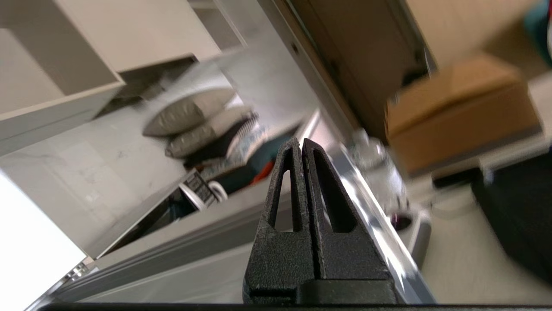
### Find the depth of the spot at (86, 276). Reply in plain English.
Somewhere near 53.1 cm.

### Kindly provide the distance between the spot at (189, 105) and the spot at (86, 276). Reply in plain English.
About 130.1 cm apart.

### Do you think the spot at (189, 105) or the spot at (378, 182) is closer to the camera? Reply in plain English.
The nearer one is the spot at (378, 182).

